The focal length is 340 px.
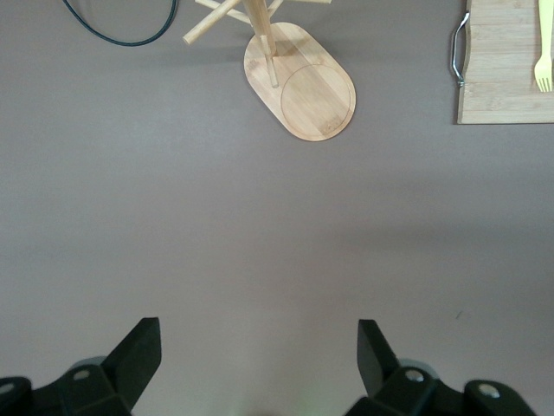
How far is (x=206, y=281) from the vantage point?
657 mm

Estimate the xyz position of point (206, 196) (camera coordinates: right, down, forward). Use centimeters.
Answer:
(-13.7, -2.9, 62.7)

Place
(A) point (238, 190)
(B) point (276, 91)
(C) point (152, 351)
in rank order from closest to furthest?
(C) point (152, 351)
(B) point (276, 91)
(A) point (238, 190)

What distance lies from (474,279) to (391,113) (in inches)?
13.72

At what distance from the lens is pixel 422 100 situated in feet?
1.899

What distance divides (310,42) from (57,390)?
58.5 cm

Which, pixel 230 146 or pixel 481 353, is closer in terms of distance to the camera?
pixel 230 146

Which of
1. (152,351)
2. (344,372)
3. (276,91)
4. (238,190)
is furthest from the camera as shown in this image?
(344,372)

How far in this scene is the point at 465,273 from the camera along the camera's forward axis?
62.9 centimetres

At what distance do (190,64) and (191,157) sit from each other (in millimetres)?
161

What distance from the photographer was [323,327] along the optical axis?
0.662 metres

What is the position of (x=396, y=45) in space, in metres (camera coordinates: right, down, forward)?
(0.199, -0.282, 0.565)

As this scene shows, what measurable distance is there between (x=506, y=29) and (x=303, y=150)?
37.8cm

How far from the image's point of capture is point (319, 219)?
2.049 feet

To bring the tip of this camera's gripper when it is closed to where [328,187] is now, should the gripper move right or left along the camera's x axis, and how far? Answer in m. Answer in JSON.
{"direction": "right", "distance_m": 0.099}

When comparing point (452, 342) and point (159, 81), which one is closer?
point (159, 81)

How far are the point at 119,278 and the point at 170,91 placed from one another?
0.375 meters

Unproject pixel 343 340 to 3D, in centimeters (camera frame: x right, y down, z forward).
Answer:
(12.6, 25.5, 66.5)

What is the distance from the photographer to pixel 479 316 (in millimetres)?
643

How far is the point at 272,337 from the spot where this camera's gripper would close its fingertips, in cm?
54.1

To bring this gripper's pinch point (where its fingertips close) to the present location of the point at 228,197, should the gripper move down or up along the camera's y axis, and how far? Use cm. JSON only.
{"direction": "up", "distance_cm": 8.9}

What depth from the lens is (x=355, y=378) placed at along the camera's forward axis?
678 mm

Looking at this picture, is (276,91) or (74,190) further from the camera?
(74,190)

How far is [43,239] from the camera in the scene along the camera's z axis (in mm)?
658

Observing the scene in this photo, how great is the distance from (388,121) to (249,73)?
256 millimetres

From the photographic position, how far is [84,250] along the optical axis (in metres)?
0.658

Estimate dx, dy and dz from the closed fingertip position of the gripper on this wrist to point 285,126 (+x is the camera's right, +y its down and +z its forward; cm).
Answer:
(2.0, -21.2, 42.5)
